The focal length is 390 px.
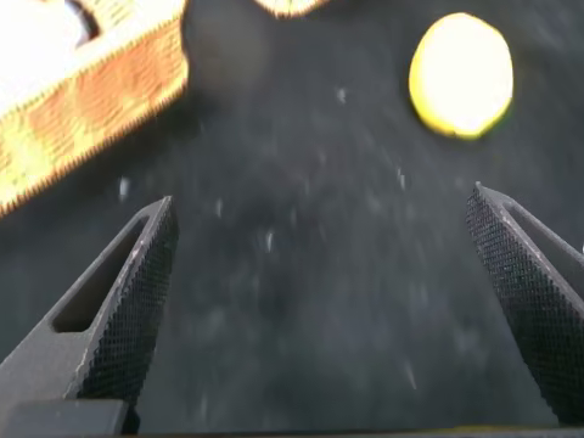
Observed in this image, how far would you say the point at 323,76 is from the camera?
28.7 centimetres

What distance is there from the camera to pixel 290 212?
24.6 centimetres

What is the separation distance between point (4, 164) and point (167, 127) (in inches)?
3.60

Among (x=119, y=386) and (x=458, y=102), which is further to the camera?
(x=458, y=102)

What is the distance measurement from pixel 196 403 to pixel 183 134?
0.157 m

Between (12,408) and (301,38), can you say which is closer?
(12,408)

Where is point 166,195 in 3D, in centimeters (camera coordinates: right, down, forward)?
(-7.5, -1.4, 23.4)

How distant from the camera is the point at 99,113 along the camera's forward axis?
214 millimetres

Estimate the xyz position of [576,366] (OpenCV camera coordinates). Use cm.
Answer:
(5.4, 2.8, 7.4)

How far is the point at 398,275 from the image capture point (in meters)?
0.245

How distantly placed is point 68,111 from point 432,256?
22.5 centimetres

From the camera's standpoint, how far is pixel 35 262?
0.681 feet

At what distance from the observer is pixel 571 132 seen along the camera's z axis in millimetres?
317

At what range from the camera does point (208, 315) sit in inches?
8.48

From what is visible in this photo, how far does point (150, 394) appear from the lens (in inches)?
7.75

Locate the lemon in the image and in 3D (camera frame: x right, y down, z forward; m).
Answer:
(461, 74), at (0.112, -0.095, 0.257)

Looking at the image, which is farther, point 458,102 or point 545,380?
point 458,102

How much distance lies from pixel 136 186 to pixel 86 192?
2.8 cm
